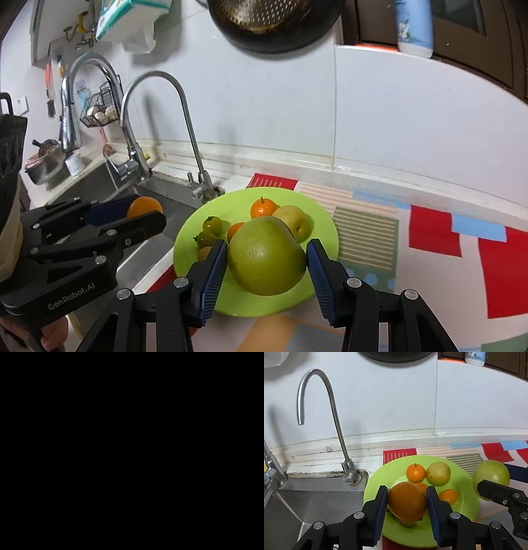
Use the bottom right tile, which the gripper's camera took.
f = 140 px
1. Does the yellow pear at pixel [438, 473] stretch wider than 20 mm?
Yep
